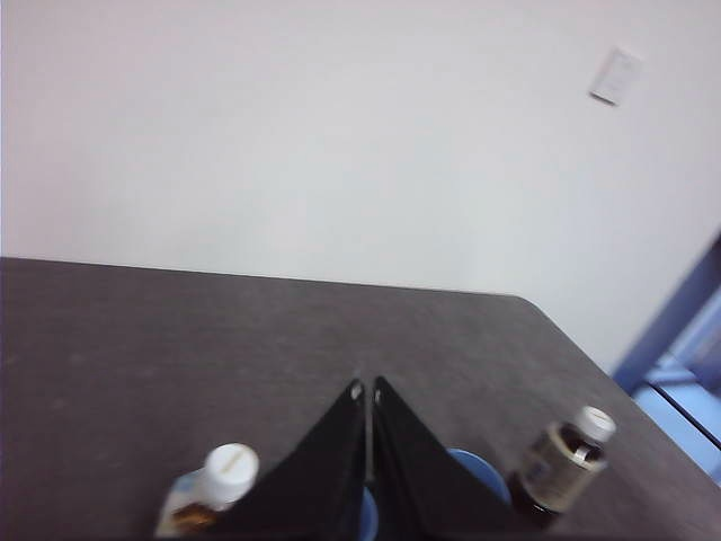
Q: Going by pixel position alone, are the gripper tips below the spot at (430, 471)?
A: no
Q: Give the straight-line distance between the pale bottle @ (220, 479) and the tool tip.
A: 22.9 centimeters
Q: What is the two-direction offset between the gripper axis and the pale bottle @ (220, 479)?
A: left 9.1 centimeters; down 15.6 centimeters
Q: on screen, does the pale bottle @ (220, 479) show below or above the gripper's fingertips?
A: below
